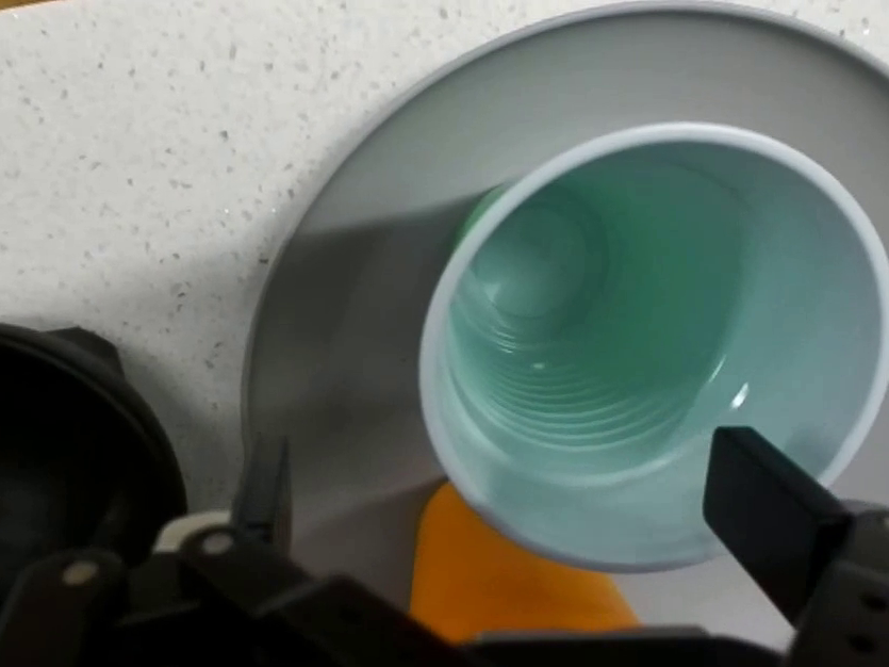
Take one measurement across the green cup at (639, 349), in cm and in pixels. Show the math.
Real size ~ 9.2 cm
Edge pixels: (445, 469), (863, 212)
Apparent size = sqrt((863 - 445)**2 + (469 - 212)**2) = 491 px
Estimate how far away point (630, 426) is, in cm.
21.0
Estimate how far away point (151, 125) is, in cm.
25.3
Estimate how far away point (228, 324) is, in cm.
27.7
